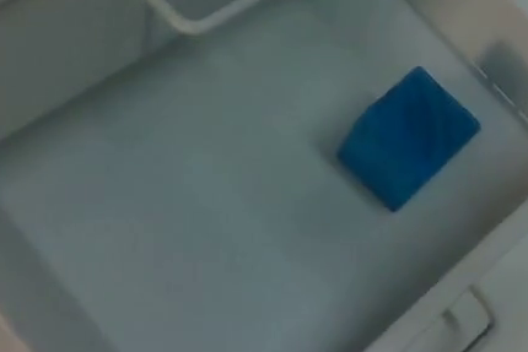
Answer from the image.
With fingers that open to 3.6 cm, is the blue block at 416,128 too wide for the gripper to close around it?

Yes

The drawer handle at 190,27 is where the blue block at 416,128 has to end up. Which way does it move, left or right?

Left

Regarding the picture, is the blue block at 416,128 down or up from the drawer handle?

Down

